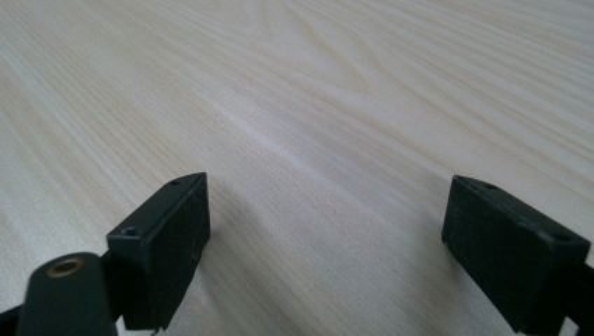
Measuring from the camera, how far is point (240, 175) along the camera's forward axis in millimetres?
113

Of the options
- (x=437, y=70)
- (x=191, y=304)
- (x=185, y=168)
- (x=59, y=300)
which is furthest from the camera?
(x=437, y=70)

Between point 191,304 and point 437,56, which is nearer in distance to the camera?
point 191,304

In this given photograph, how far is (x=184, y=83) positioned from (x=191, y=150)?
0.121ft

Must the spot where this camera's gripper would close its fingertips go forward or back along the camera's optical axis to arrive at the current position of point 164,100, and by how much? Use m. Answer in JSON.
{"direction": "forward", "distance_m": 0.019}

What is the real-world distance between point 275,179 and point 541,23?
16.2 centimetres

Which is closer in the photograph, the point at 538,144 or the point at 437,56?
the point at 538,144

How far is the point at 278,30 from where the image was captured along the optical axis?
6.04 inches

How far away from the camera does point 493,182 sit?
0.367 feet

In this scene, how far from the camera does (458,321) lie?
9.0 centimetres

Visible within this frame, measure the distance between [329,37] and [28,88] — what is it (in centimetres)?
14.0

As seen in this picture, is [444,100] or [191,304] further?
[444,100]

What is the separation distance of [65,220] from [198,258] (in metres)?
0.054

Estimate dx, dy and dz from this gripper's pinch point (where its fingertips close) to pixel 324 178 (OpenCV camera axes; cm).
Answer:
(0.1, -0.3, 0.0)

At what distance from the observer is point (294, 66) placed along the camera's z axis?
0.141m

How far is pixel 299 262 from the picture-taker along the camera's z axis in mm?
98

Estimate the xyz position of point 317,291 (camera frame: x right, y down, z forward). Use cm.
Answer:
(0.6, 3.8, 9.4)

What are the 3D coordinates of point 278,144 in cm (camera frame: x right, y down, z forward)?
(-0.7, -0.9, 12.0)

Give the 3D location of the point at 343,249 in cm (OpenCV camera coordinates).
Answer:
(1.6, 2.7, 10.0)

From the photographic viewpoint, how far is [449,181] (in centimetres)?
11.2

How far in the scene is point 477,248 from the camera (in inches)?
2.95

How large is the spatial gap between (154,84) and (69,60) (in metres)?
0.048

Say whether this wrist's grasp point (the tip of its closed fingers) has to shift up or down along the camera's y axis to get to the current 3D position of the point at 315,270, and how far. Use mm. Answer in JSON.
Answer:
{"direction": "down", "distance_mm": 26}

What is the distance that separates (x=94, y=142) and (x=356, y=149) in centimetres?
10.4

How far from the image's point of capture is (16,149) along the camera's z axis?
119 millimetres

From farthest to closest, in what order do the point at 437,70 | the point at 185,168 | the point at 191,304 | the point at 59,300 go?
the point at 437,70 → the point at 185,168 → the point at 191,304 → the point at 59,300

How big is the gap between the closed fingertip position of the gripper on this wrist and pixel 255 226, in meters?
0.028
